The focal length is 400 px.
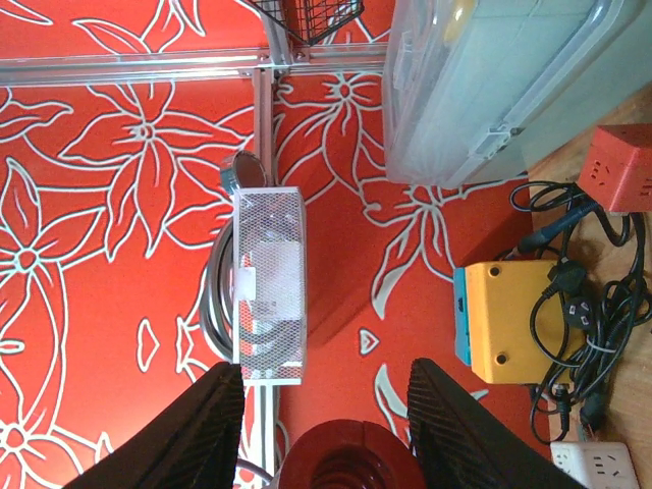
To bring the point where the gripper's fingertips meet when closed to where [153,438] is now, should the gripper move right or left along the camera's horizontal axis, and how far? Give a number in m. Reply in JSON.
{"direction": "left", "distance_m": 0.027}

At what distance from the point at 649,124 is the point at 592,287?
19.1 cm

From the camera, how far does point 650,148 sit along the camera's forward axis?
30.8cm

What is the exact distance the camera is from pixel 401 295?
0.653 m

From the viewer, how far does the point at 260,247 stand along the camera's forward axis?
504 mm

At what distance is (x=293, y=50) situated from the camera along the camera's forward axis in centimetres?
65.6

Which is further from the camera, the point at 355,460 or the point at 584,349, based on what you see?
the point at 584,349

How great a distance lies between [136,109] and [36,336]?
1.416 ft

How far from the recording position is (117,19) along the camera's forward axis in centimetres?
60.2

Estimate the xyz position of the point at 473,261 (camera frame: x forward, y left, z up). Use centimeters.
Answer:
(65.2, -24.9, -3.1)

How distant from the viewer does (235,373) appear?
9.1 centimetres

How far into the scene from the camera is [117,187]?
69.5 centimetres

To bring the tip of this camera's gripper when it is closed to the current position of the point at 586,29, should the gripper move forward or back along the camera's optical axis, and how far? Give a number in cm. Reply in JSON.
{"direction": "forward", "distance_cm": 17.9}

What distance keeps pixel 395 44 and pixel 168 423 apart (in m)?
0.525

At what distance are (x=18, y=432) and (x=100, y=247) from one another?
33.1 centimetres

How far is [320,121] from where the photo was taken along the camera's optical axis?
2.258 feet

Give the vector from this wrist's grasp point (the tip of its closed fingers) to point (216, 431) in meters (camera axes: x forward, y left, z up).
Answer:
(-0.019, 0.022, -0.004)

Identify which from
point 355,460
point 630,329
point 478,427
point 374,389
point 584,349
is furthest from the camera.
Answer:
point 374,389

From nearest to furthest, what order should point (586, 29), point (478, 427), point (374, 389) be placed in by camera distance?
point (478, 427), point (586, 29), point (374, 389)

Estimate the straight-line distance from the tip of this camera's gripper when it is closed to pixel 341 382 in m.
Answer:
0.581

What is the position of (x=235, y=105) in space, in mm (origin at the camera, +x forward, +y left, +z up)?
(703, 155, 244)

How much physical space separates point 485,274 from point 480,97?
8.53 inches

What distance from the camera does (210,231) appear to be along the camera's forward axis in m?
0.677

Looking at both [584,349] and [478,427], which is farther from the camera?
[584,349]

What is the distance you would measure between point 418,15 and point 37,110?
0.710 meters

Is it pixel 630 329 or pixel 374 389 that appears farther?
pixel 374 389

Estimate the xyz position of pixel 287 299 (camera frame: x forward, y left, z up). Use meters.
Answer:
(0.505, 0.044, -0.072)
